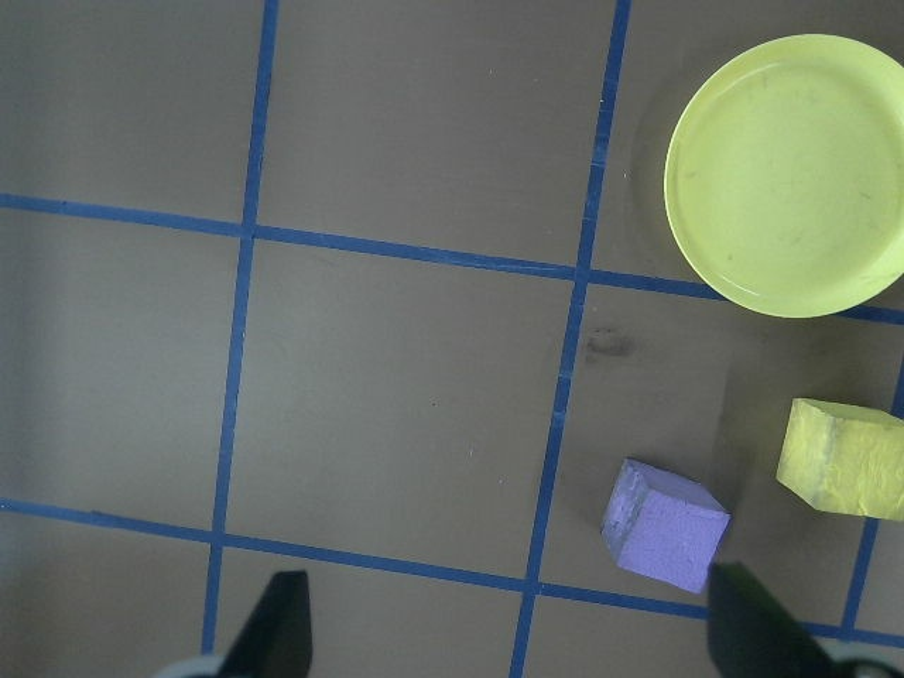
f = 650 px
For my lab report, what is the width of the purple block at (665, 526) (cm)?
8.1 cm
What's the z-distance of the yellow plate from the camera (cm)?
44.6 cm
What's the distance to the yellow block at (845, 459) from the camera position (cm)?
41.2 cm
